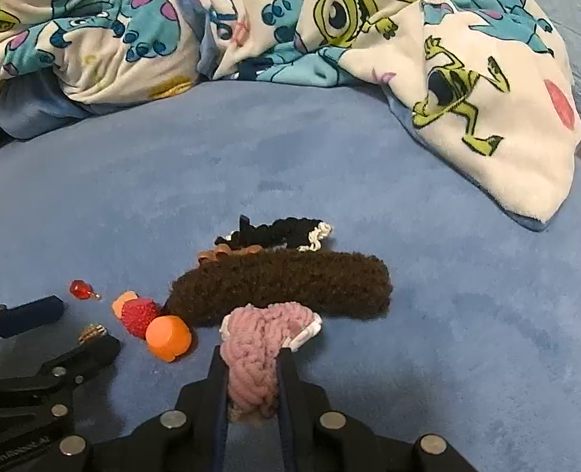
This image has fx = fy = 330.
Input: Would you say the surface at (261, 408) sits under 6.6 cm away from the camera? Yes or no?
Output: no
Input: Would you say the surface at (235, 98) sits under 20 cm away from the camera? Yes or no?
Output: no
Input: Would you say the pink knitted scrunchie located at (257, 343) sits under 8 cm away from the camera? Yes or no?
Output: no
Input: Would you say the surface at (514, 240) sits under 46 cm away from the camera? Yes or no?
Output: yes
